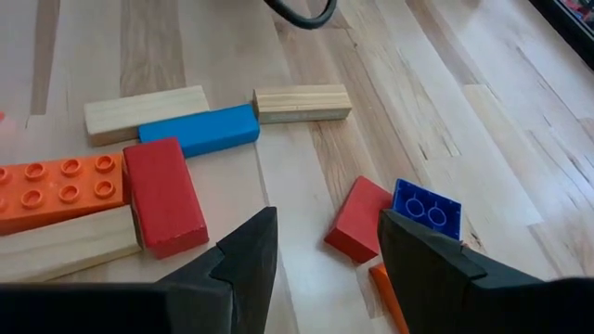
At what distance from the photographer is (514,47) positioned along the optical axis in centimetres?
36.9

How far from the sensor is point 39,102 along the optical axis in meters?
0.201

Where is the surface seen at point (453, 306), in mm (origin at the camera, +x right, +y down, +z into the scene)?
(31, 28, 60)

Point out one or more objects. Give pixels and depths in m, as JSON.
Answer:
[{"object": "blue block", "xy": [427, 212], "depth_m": 0.200}, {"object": "red block", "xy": [357, 231], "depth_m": 0.180}]

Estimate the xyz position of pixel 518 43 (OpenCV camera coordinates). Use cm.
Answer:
(27.4, -15.9, 37.6)

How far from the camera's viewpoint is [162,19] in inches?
10.37

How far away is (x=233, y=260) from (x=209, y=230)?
0.408ft

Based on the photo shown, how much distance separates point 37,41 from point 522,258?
15.67 inches

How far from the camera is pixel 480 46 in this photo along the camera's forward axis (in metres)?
0.353

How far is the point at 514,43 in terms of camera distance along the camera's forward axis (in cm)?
37.4

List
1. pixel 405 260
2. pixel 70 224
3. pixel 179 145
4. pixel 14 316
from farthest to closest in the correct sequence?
pixel 179 145 → pixel 70 224 → pixel 405 260 → pixel 14 316

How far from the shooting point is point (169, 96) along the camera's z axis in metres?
0.207

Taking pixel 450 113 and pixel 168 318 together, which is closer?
pixel 168 318

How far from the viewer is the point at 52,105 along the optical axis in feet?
0.662

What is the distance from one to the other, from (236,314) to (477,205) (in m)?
0.231

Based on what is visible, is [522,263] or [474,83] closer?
[522,263]

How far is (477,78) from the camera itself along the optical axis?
32.1cm

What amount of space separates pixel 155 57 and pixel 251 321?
0.767ft
